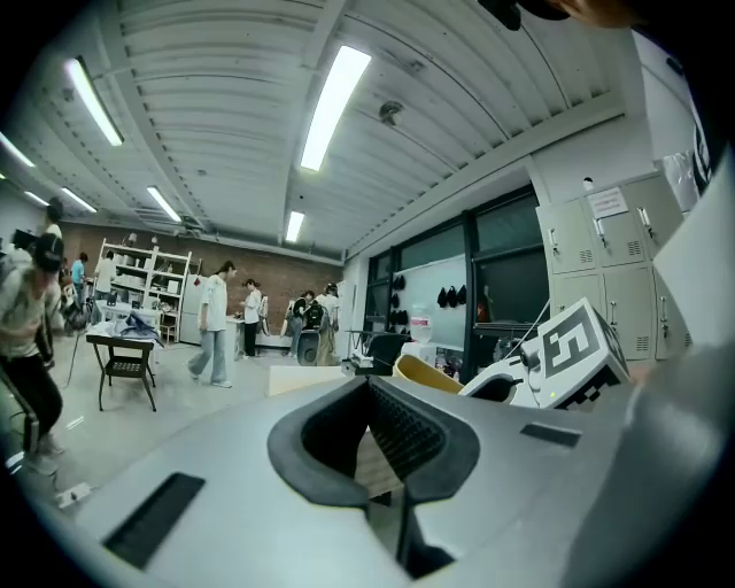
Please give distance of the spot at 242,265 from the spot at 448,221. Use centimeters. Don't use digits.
five hundred sixty-six centimetres
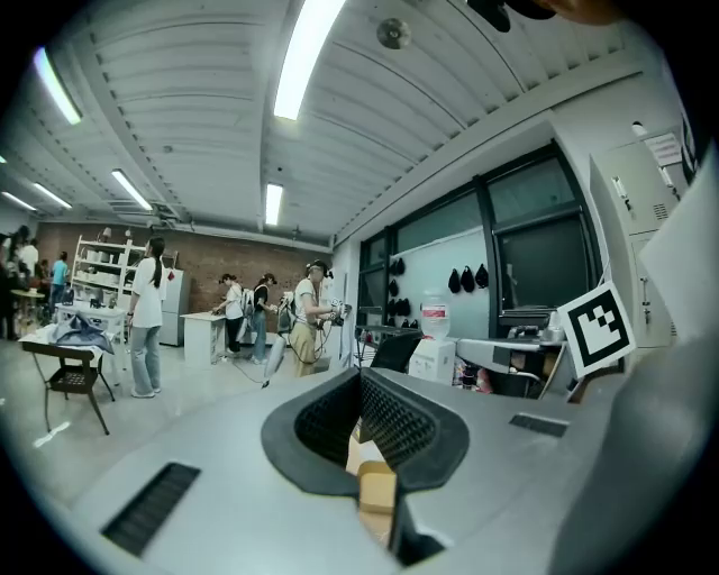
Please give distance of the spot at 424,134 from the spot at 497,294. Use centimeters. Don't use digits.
two hundred fourteen centimetres
